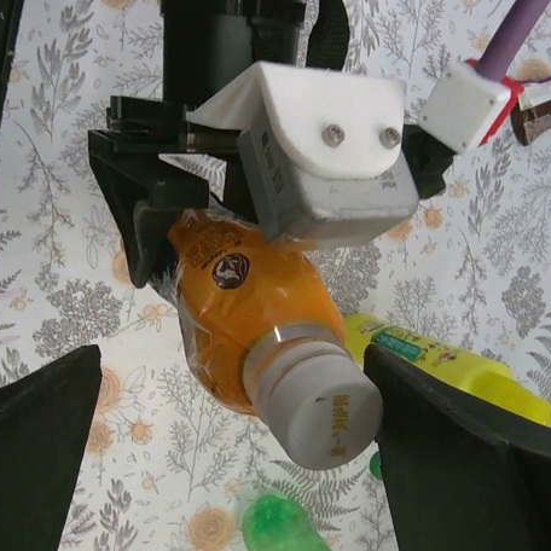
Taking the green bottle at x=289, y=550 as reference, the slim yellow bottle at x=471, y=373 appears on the right side in the photo.
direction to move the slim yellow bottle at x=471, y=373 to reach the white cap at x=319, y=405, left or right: left
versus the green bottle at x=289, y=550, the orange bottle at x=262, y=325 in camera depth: closer
